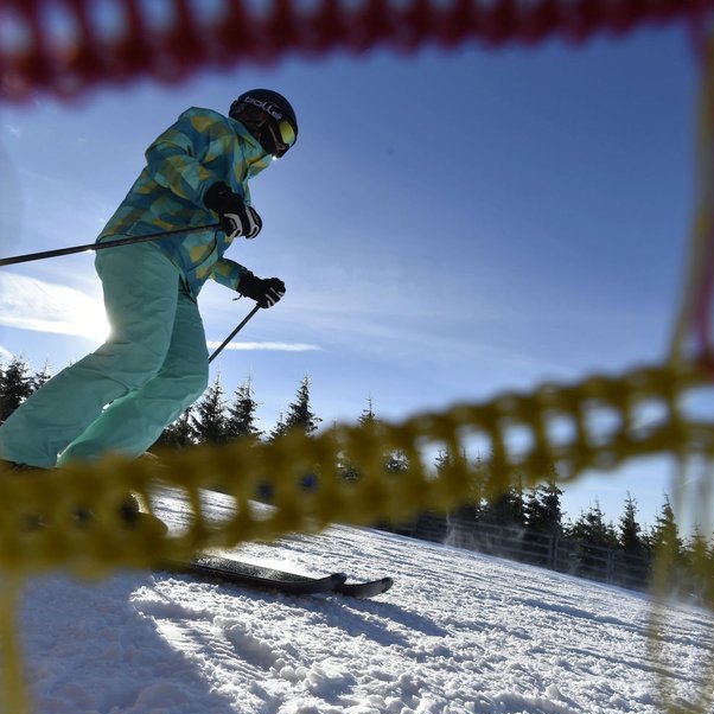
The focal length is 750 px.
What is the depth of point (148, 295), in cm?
209.4
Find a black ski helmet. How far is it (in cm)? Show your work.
Position in the image: (267, 119)
Edge pixels: (242, 94), (292, 144)
Apparent size = sqrt((292 - 242)^2 + (144 - 94)^2) = 71 px
True size: about 22.6 cm
Depth = focal length * true size / apparent size = 750 * 22.6 / 71 = 238.7 cm
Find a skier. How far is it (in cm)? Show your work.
Position in the image: (158, 292)
Edge pixels: (51, 466), (265, 89)
Apparent size = sqrt((265 - 51)^2 + (466 - 89)^2) = 434 px
True size: about 124.4 cm
Depth = focal length * true size / apparent size = 750 * 124.4 / 434 = 215.0 cm
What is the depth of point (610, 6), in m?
0.910
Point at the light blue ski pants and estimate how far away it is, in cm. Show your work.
Position in the image: (116, 370)
Edge pixels: (43, 465), (183, 282)
Apparent size = sqrt((183 - 43)^2 + (465 - 282)^2) = 230 px
True size: about 64.1 cm
Depth = focal length * true size / apparent size = 750 * 64.1 / 230 = 209.0 cm
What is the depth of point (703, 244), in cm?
86.2
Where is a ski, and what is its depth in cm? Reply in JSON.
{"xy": [187, 568], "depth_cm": 219.9}
